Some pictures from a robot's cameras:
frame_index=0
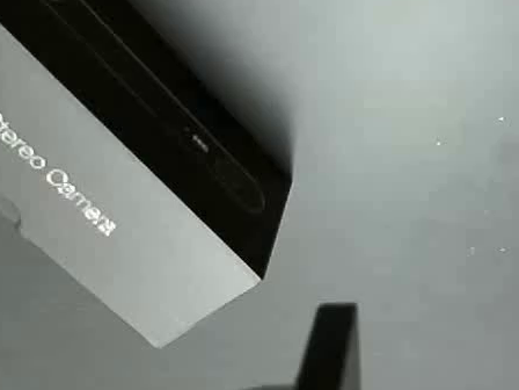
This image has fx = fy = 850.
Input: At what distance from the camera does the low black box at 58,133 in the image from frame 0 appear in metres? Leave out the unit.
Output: 0.401
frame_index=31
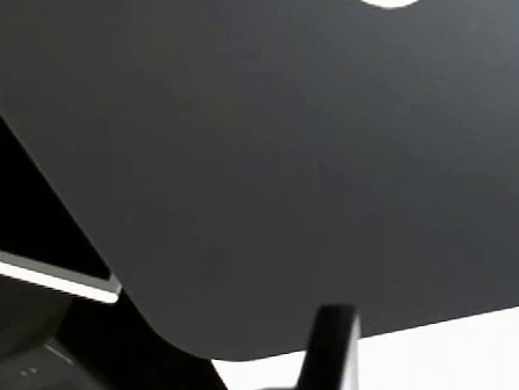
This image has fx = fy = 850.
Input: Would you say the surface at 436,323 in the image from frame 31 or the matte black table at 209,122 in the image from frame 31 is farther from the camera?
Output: surface at 436,323 in the image from frame 31
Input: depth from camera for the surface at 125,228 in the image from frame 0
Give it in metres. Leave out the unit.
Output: 0.421
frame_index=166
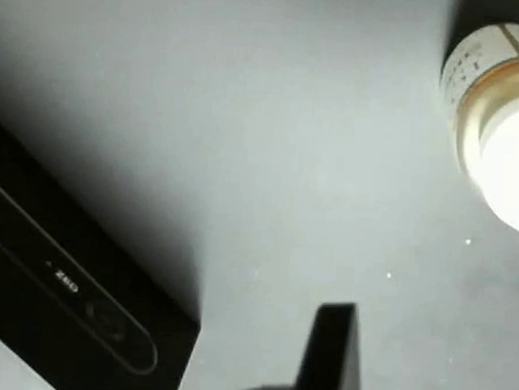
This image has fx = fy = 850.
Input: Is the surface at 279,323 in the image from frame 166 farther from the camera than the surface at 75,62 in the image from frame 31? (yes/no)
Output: no
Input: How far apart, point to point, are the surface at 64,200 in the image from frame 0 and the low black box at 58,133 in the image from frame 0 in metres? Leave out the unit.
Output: 0.034
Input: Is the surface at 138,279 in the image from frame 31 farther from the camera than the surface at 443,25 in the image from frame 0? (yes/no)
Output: yes
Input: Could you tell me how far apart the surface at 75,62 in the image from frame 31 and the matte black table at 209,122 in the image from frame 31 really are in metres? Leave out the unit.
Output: 0.070
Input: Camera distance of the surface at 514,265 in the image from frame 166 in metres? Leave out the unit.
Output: 0.363
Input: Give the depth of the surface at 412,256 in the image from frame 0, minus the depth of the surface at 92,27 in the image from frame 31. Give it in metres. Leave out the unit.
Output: 0.077
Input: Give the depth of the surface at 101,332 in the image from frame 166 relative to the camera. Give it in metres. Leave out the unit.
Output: 0.337
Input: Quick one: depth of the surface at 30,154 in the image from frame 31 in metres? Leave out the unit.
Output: 0.496
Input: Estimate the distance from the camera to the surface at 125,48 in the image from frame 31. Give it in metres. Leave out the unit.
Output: 0.445
